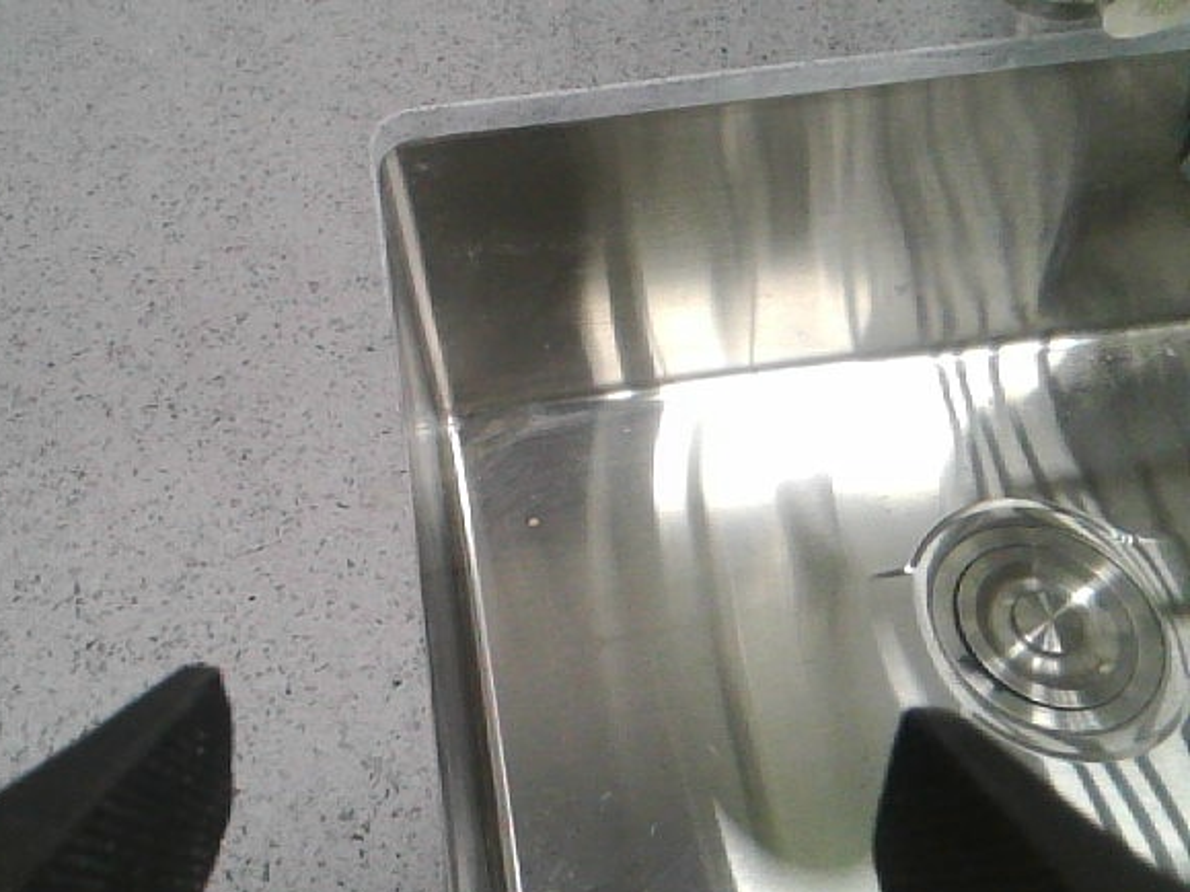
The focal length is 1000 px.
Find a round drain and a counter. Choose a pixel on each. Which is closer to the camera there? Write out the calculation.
Round drain: at (1049, 627), depth ≈ 48.1 cm
Counter: at (120, 370), depth ≈ 32.3 cm
Comparison: 32.3 < 48.1
Closer: counter
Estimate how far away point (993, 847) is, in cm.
8.6
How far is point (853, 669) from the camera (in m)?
0.472
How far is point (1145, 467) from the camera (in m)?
0.521
